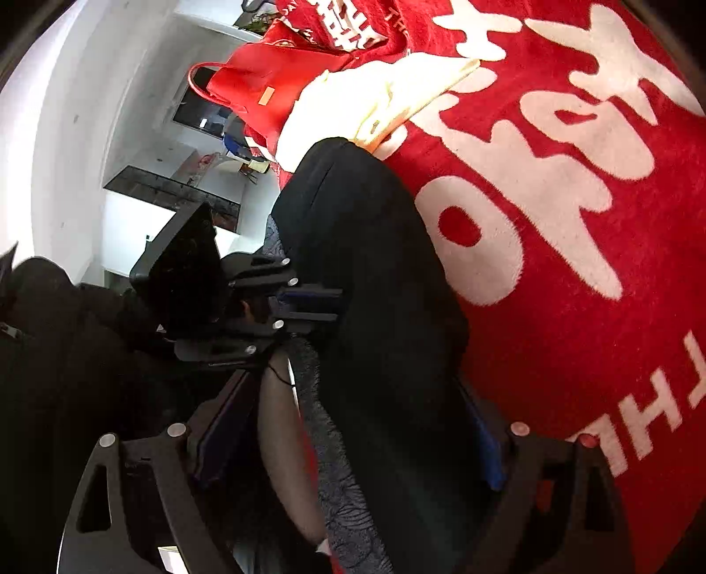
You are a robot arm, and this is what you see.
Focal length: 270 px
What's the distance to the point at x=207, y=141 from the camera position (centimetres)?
Around 321.8 centimetres
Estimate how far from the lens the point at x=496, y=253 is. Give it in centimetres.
Around 14.6 centimetres
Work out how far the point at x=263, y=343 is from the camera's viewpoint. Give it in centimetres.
Around 19.4 centimetres
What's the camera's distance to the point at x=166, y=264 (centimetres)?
Around 15.9 centimetres
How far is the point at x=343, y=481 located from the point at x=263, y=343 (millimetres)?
Around 114 millimetres
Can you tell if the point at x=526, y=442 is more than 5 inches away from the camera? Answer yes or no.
No
